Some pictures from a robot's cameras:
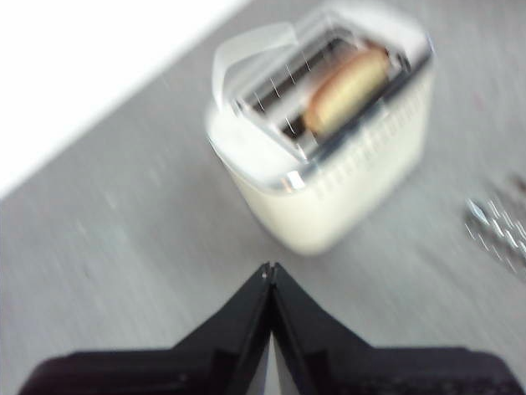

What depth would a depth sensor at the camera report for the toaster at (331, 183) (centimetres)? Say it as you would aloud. Thirty-nine centimetres.
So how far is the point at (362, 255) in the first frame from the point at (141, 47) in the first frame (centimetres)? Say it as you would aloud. Fifty-seven centimetres.
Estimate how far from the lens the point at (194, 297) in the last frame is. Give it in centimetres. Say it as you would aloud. Fifty-three centimetres.
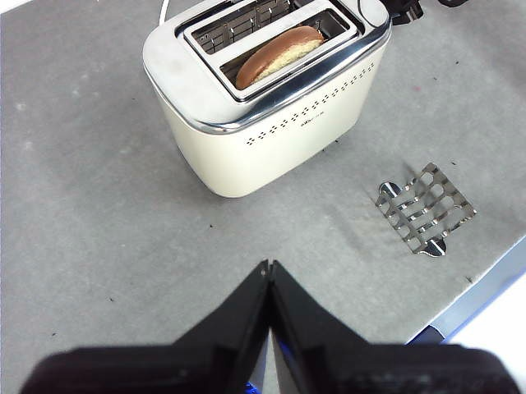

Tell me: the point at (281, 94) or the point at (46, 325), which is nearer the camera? The point at (281, 94).
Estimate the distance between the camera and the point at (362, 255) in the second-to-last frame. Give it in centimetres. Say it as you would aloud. Forty-nine centimetres.
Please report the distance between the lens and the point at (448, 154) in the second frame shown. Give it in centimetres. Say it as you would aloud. Fifty-three centimetres.
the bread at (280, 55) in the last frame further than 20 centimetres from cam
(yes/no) Yes.
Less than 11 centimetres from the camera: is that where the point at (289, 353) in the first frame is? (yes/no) Yes.
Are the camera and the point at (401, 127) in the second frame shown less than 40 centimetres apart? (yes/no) No.
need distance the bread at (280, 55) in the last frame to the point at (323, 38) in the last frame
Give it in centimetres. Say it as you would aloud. Seven centimetres.
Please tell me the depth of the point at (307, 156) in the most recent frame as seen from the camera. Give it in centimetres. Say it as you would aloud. Fifty centimetres.
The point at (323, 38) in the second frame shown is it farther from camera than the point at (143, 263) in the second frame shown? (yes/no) No.
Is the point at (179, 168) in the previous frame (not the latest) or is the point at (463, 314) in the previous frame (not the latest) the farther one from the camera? The point at (179, 168) in the previous frame (not the latest).
